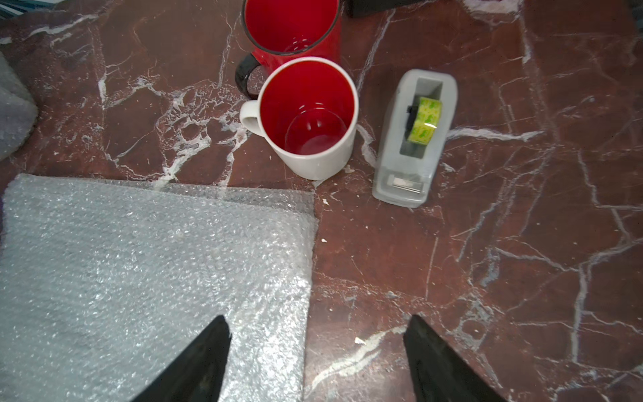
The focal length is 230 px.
Aligning the claw with the red mug @ x=291, y=29 in the gripper's frame takes 1.2 in left and 5.2 in up.
To line the gripper up with the bubble wrap @ x=124, y=264, it needs to move 9.2 in left.
